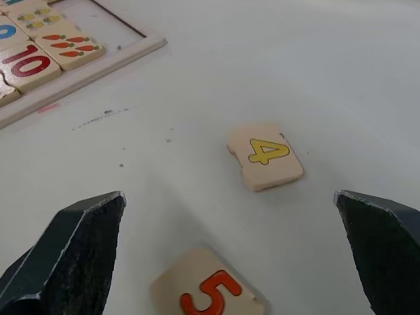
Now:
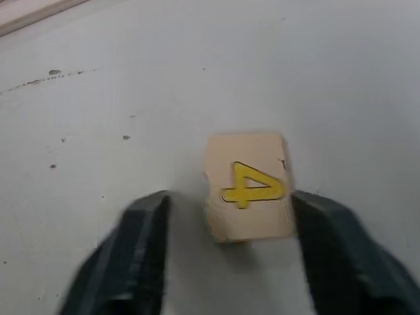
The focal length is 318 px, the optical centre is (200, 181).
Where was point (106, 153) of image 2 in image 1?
[158, 152]
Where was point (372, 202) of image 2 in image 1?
[349, 147]
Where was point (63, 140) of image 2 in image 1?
[124, 148]
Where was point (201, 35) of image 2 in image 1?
[203, 76]
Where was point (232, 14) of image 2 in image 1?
[220, 62]
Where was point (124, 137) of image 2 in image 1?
[167, 141]
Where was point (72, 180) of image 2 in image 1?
[138, 171]
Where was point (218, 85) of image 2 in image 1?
[224, 100]
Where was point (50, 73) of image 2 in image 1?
[105, 112]
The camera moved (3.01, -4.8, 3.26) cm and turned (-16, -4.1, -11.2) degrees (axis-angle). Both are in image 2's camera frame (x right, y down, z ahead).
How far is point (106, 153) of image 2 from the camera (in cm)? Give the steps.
Same point in image 1: (158, 152)
Lens distortion: small
With the camera's turn undone = (158, 152) rotated by (16, 4.1, 11.2) degrees = (195, 53)
Shift in y = 53 - 153 = -100 px
Pixels from centre = 53 - 181 = -128 px
Depth = (focal length * move down - pixels from centre * move ahead) / shift = (318 * (-4.8) - (-128) * 3.26) / (-100) = (-1526.4 - (-417.28)) / (-100) = -1109.12 / (-100) = 11.1 cm
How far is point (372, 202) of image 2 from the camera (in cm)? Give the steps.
Same point in image 1: (349, 147)
Lens distortion: small
With the camera's turn undone = (349, 147) rotated by (16, 4.1, 11.2) degrees = (401, 85)
Shift in y = 85 - 202 = -117 px
Pixels from centre = 85 - 181 = -96 px
Depth = (focal length * move down - pixels from centre * move ahead) / shift = (318 * (-4.8) - (-96) * 3.26) / (-117) = (-1526.4 - (-312.96)) / (-117) = -1213.44 / (-117) = 10.4 cm
